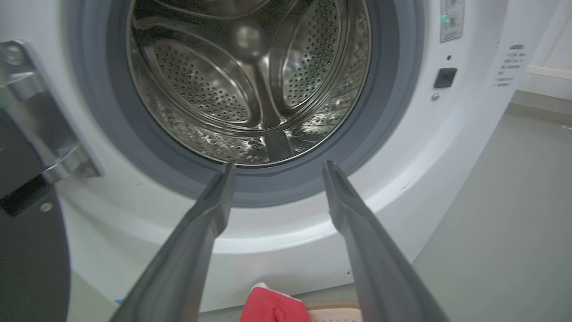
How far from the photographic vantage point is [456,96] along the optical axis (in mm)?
260

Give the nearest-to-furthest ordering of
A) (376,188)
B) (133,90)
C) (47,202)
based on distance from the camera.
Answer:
(47,202)
(133,90)
(376,188)

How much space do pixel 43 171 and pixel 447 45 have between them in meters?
0.413

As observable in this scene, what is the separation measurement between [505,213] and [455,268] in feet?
0.992

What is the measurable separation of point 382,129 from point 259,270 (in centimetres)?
31.2

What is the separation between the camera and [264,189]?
315 millimetres

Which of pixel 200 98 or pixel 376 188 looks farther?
pixel 200 98

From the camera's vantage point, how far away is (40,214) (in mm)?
186

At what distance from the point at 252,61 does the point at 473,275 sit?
765 millimetres

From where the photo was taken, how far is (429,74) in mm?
242

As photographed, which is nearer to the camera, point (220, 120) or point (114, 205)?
point (114, 205)

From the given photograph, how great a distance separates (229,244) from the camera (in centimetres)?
34.5

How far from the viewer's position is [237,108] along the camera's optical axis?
25.13 inches

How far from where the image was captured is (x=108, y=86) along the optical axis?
19.8 cm

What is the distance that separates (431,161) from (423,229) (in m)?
0.175

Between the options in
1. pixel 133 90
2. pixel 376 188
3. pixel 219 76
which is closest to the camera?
pixel 133 90

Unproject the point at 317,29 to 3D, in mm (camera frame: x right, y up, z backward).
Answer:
(87, 321, -557)

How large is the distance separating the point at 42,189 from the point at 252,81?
0.488 metres

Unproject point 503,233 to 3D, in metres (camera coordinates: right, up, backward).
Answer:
(0.628, -0.223, -0.597)

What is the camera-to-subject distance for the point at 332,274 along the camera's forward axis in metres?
0.446

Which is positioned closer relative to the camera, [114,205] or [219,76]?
[114,205]

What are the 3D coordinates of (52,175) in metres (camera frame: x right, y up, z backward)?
(-0.216, -0.020, -0.197)

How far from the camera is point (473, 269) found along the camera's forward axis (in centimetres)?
52.3
